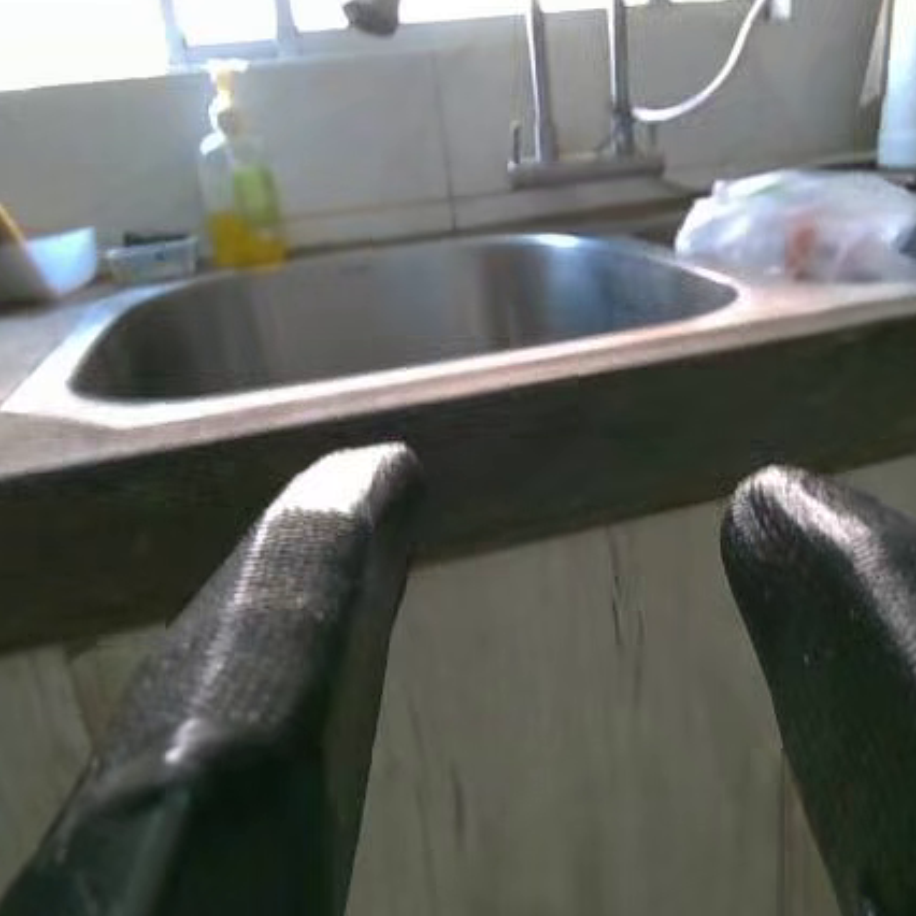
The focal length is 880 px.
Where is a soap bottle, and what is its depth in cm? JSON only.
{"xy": [235, 173], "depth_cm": 83.7}
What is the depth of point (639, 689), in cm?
52.9
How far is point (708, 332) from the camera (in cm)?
47.1
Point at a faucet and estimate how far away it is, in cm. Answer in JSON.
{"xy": [373, 11], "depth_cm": 68.3}
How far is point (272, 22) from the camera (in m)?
0.939
